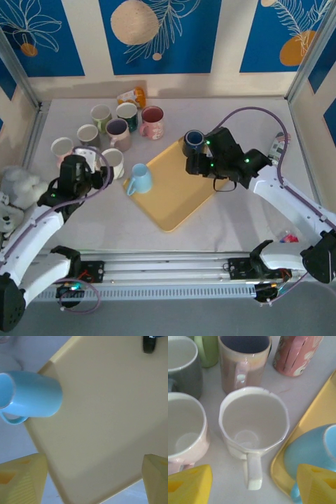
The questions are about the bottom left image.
Exercise: find the lateral displacement from the fingertips to the bare tray at (127, 406).
Answer:
5.5 cm to the right
Which way is the blue mug at (27, 395), left or right of the gripper jaws?
Answer:
left
Determine if the end effector, advanced 30 cm along its pointing direction, would still be short of the bare tray at (127, 406).
Answer:
no
How far is it, along the gripper's heading, from the fingertips to the blue mug at (27, 395)?
Answer:
about 16.1 cm
